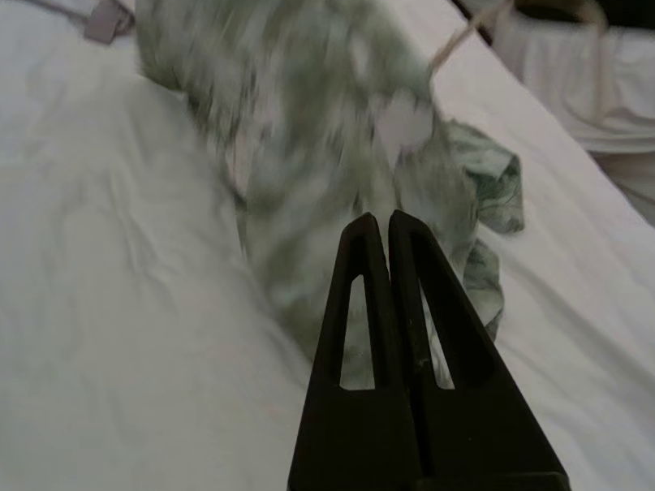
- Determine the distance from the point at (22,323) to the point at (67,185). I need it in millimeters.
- Close to 128 mm.
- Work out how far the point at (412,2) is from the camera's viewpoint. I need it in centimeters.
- Around 76.1 cm.
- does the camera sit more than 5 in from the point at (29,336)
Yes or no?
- yes
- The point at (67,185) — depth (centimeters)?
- It's 42.4 cm away.
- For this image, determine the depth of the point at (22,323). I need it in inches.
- Close to 13.6 in.
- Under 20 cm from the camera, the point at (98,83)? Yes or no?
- no
